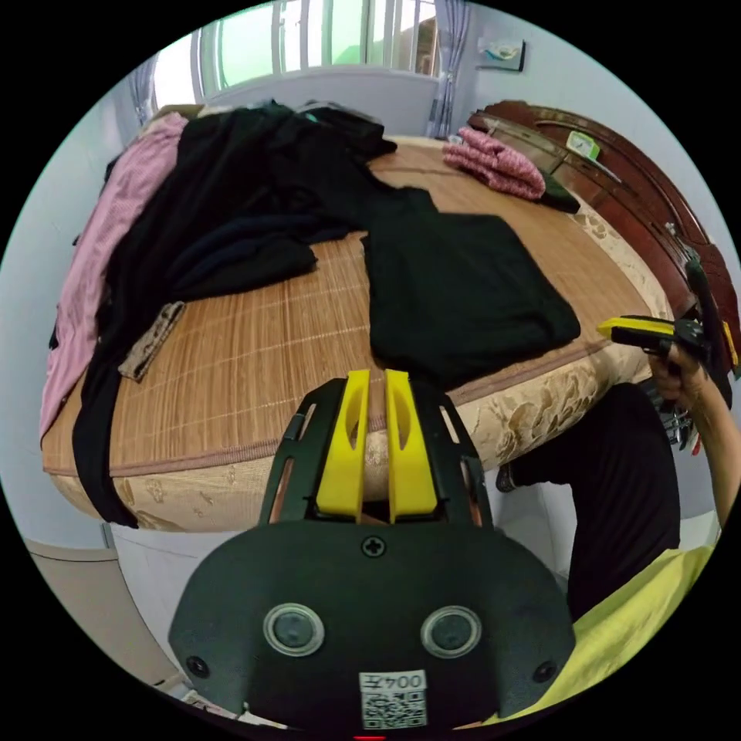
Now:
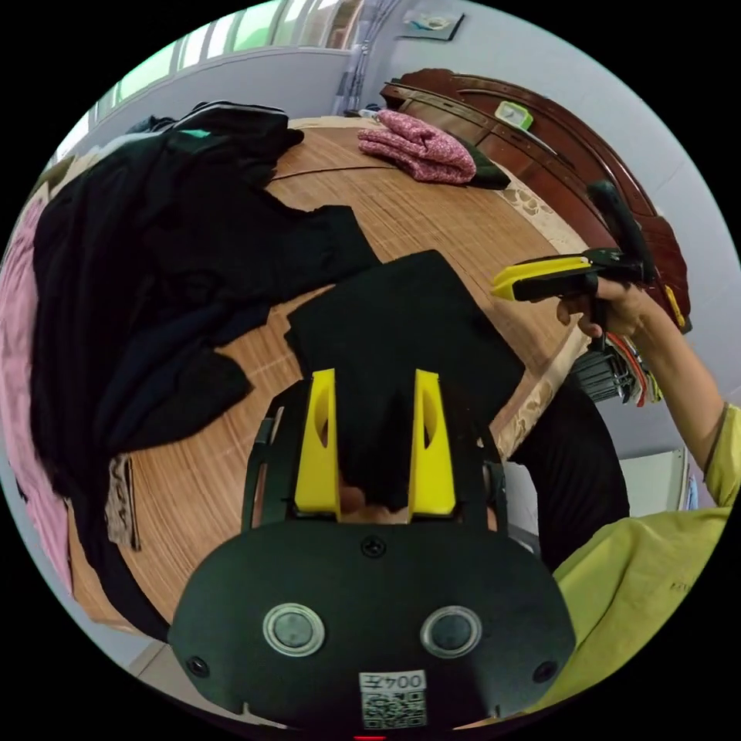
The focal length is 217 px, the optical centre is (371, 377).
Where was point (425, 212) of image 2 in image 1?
[494, 208]
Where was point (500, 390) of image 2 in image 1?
[549, 324]
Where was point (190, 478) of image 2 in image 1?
[228, 321]
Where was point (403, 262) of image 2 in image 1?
[463, 215]
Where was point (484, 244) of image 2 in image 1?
[547, 241]
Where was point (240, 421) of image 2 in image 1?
[297, 288]
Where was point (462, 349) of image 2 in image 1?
[511, 278]
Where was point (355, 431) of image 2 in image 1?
[395, 301]
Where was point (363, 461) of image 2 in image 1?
[394, 326]
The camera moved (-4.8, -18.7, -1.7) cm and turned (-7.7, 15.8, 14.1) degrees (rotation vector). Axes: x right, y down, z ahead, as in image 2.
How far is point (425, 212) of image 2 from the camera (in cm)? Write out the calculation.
Match in image 1: (494, 208)
Lens distortion: too large to triangulate
Depth ≈ 48.8 cm
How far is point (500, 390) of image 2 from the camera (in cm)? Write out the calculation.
Match in image 1: (549, 324)
Lens distortion: too large to triangulate
Depth ≈ 31.1 cm
